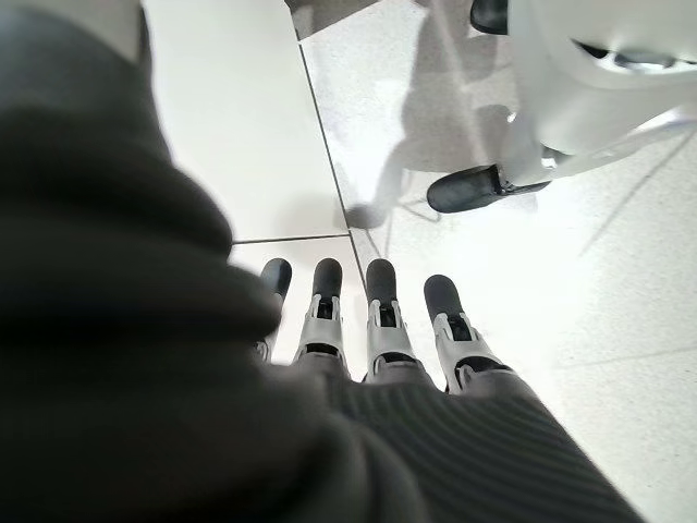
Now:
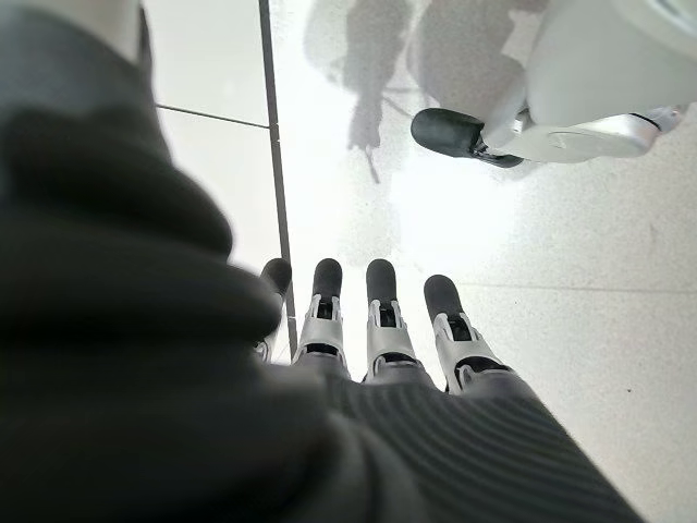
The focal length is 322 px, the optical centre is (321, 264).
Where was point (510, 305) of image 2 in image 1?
[684, 377]
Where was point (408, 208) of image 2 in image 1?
[514, 283]
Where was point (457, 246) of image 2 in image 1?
[590, 316]
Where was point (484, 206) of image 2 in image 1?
[606, 264]
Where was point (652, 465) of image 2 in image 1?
out of view
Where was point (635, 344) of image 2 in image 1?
out of view
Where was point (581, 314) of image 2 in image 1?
out of view
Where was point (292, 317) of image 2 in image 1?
hidden
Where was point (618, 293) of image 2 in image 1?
out of view
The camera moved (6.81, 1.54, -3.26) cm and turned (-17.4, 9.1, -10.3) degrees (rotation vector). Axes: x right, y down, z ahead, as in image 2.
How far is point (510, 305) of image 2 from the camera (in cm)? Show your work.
Same point in image 1: (684, 377)
Lens distortion: too large to triangulate
Estimated depth ~ 58.3 cm
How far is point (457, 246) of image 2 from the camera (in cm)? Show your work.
Same point in image 1: (590, 316)
Lens distortion: small
Corrected for the turn = (590, 316) rotated by (17.4, -9.1, 10.3) degrees = (505, 255)
Shift in x = 505 - 457 = 48 px
Pixels from centre = 505 - 321 = 184 px
Depth = (focal length * move right - pixels from centre * move ahead) / shift = (322 * 6.81 - 184 * (-3.26)) / 48 = (2192.82 - (-599.84)) / 48 = 2792.66 / 48 = 58.2 cm
